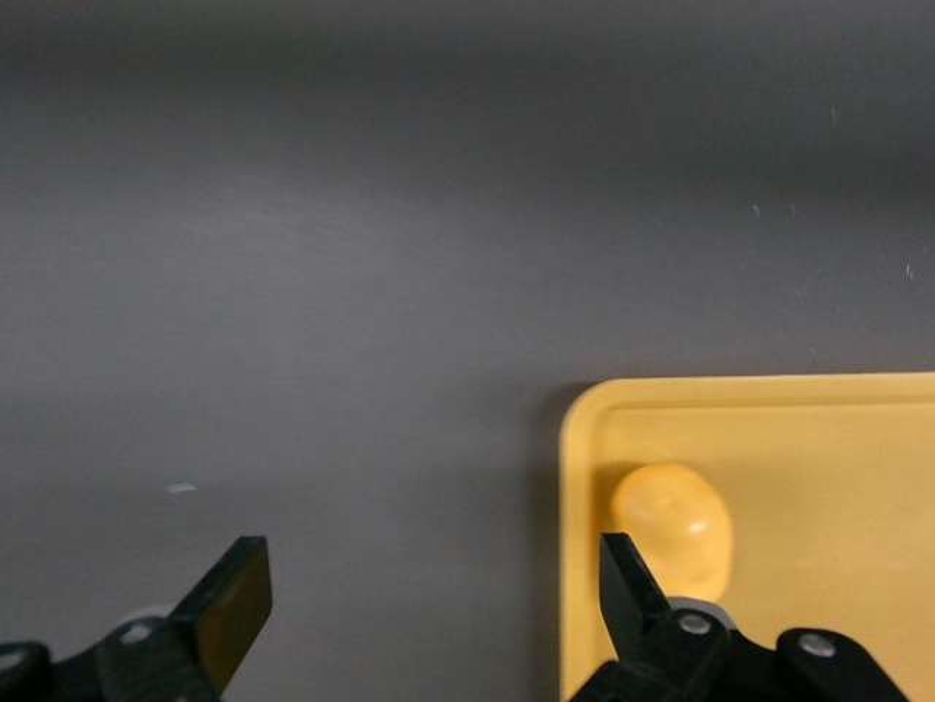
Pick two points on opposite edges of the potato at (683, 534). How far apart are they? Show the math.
Physical span ≈ 9.7 cm
Edges: (628, 473), (727, 582)
Apparent span = sqrt((727 - 628)^2 + (582 - 473)^2) = 147 px
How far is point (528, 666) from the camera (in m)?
0.392
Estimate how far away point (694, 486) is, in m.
0.347
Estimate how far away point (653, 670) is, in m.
0.088
